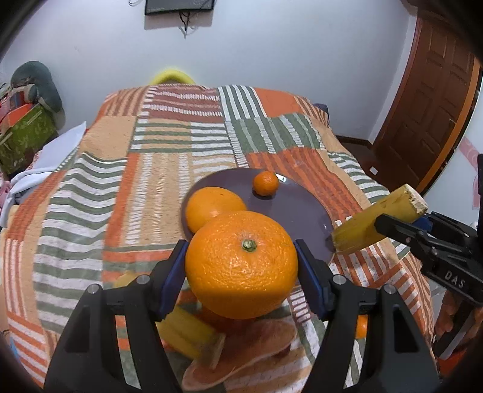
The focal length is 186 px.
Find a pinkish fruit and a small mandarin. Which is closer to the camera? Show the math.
Pinkish fruit: at (241, 347), depth ≈ 11.0 cm
Small mandarin: at (266, 183), depth ≈ 25.0 cm
Comparison: 11.0 < 25.0
Closer: pinkish fruit
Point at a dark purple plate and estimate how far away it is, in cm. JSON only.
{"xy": [296, 209], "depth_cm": 25.2}
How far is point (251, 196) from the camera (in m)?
0.26
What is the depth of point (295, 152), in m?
0.35
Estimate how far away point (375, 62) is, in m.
1.03
